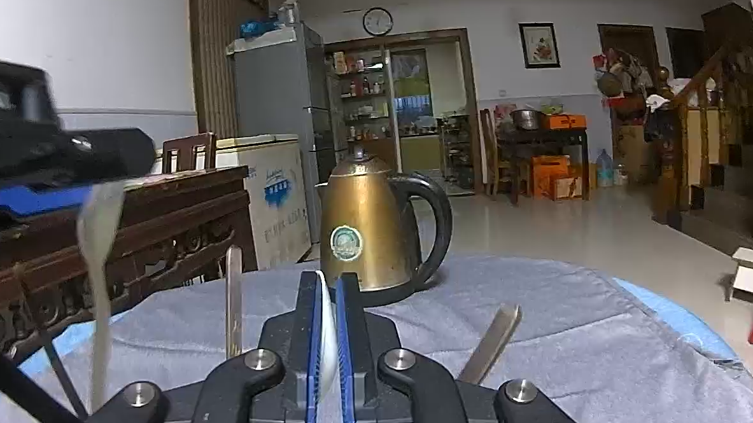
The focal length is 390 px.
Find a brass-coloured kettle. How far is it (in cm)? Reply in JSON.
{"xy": [368, 218], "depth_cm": 55.8}
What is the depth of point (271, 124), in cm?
312.7
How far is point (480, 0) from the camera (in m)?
4.112
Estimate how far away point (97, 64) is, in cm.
172.3
